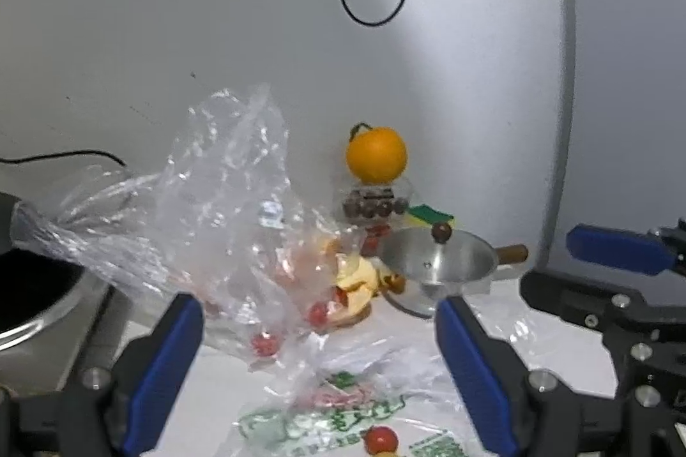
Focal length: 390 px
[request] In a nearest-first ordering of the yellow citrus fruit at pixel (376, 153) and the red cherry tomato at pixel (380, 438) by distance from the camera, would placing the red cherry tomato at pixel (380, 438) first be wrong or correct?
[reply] Correct.
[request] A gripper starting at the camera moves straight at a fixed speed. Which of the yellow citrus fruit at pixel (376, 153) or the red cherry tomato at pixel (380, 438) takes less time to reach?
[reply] The red cherry tomato.
